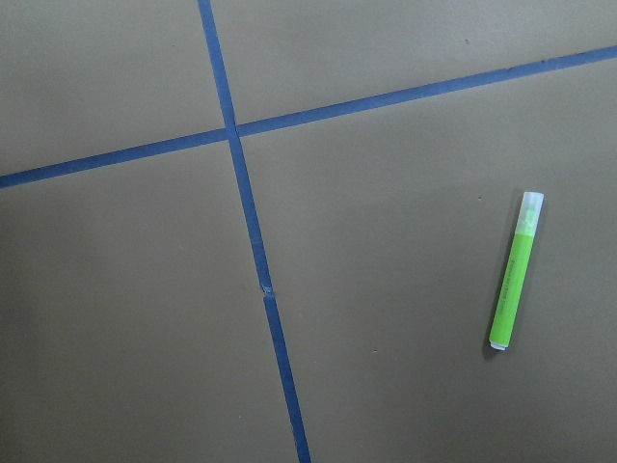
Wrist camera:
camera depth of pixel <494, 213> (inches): 14.8
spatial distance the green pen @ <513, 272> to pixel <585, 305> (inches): 2.8
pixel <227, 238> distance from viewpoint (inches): 14.7
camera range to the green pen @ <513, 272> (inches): 14.7
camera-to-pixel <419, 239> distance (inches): 14.8
